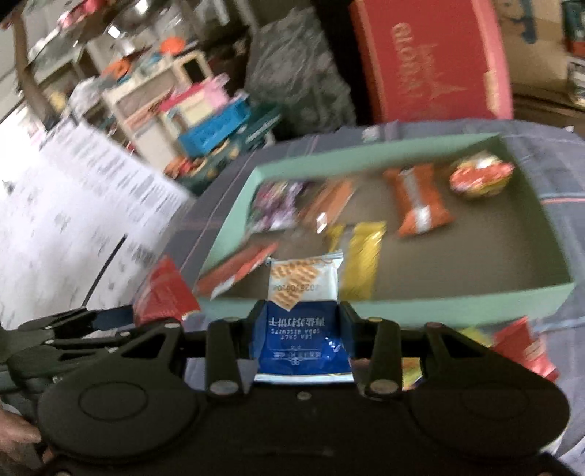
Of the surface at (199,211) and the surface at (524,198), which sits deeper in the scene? surface at (199,211)
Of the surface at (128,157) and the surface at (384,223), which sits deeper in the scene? surface at (128,157)
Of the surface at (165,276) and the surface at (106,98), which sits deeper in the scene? surface at (106,98)
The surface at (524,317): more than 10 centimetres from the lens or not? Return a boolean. True
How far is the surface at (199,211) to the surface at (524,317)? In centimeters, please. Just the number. 55.3
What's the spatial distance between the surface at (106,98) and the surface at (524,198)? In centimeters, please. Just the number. 104.9
